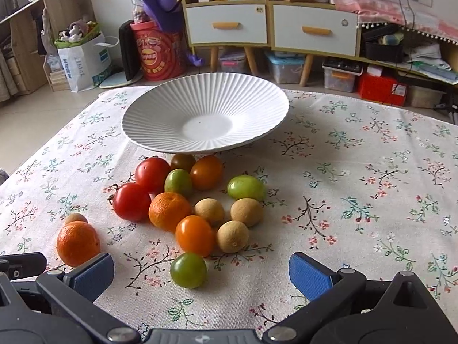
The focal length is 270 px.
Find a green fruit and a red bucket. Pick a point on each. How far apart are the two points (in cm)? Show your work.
Green fruit: at (188, 269), depth ≈ 18.9 cm
Red bucket: at (161, 51), depth ≈ 123.7 cm
Gap across the image ≈ 78.6 cm
Depth gap = 123.7 - 18.9 = 104.8 cm
Total distance = √(gap across the image² + depth gap²) = √(78.6² + 104.8²) = 131.0 cm
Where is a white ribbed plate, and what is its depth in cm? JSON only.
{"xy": [204, 112], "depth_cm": 36.6}
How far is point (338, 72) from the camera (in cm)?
99.0
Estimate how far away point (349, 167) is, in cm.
26.6
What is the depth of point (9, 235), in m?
0.261
